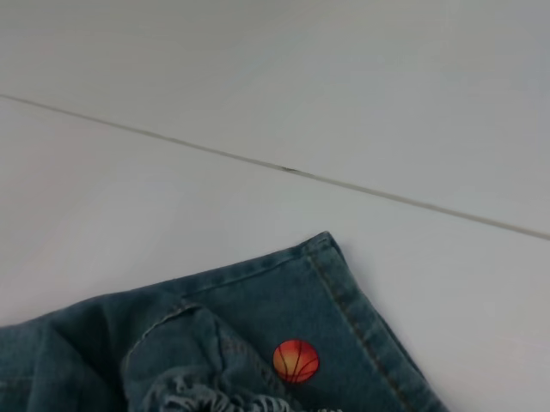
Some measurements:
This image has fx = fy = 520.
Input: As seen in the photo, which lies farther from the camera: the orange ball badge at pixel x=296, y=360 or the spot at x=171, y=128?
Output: the spot at x=171, y=128
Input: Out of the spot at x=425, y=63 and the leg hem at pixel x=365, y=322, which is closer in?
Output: the leg hem at pixel x=365, y=322
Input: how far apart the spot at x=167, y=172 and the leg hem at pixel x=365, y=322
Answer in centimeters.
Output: approximately 21.9 centimeters
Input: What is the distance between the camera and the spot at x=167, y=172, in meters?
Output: approximately 0.444 meters
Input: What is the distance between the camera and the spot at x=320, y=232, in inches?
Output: approximately 15.2 inches
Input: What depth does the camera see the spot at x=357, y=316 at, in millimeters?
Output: approximately 320 millimeters
